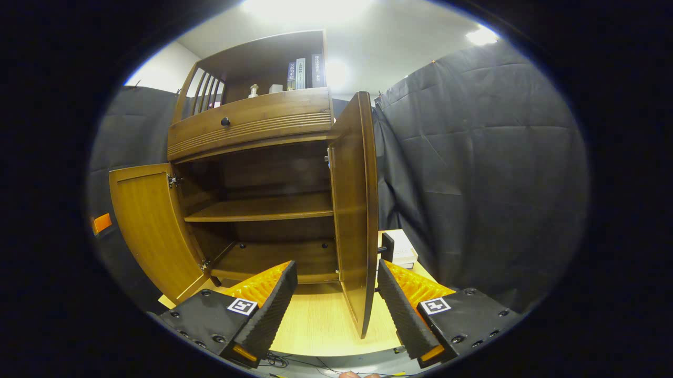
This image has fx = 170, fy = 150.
**Is it more than 63 cm from the camera to the spot at x=239, y=147? (yes/no)**
No.

**Now determine: the spot at x=293, y=79 or the spot at x=472, y=260, which is farther from the camera?**
The spot at x=472, y=260.

**Find the depth of the spot at x=441, y=159. Measure in cm.**
60.5 cm.

**The spot at x=427, y=115 closer than 20 cm to the lens? (yes/no)**
No.

**camera to the spot at x=312, y=94 distance pls
Measure in cm.**
30.3 cm.

**Find the depth of the spot at x=458, y=147. Measure in cm.**
51.2 cm.

**Please determine how far apart the spot at x=441, y=159 and the spot at x=458, y=147 are. Measure in cm.**
10.7 cm.

